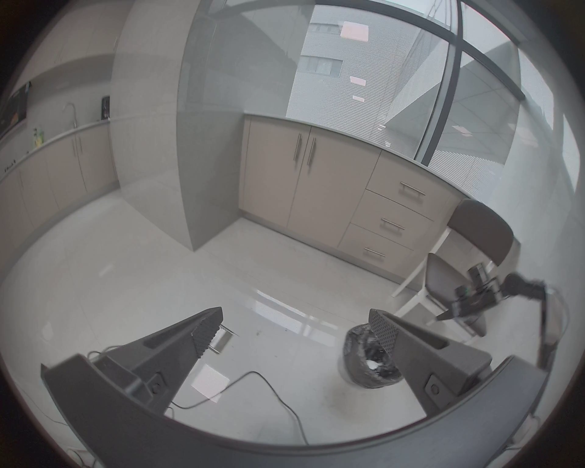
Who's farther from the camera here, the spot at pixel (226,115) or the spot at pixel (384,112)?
the spot at pixel (384,112)
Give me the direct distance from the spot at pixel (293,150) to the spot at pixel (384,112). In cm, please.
79.1 centimeters
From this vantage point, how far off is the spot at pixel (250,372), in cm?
48.7 centimeters
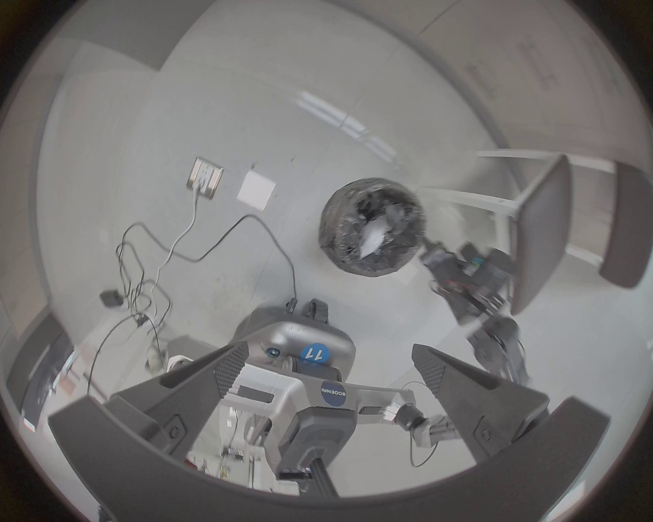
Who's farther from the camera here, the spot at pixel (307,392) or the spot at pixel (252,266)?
the spot at pixel (252,266)
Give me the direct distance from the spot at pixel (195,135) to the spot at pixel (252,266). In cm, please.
53.6 centimeters
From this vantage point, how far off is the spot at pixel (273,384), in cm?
35.1 centimeters
